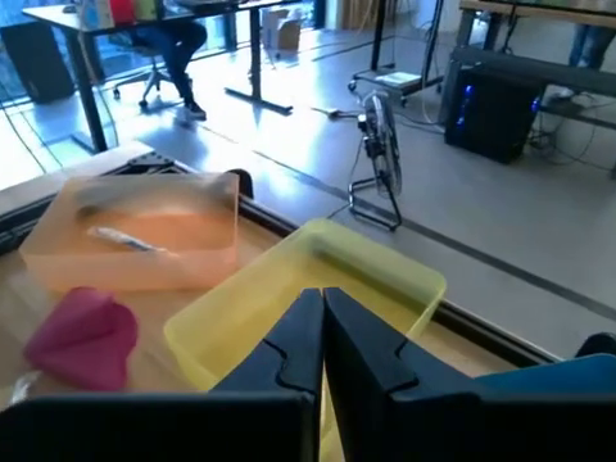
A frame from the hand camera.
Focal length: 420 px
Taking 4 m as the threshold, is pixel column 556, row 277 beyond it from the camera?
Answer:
no
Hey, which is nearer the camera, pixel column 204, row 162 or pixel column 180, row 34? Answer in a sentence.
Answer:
Pretty sure it's pixel column 204, row 162.
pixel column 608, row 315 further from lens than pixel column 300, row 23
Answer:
no
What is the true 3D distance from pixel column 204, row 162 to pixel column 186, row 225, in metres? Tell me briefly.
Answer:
Approximately 2.2 m.
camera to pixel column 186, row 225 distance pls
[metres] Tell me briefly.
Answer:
Roughly 0.6 m.
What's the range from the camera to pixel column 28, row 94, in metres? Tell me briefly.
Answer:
Roughly 3.1 m.
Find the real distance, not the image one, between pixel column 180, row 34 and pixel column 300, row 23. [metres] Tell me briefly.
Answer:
Roughly 2.3 m.
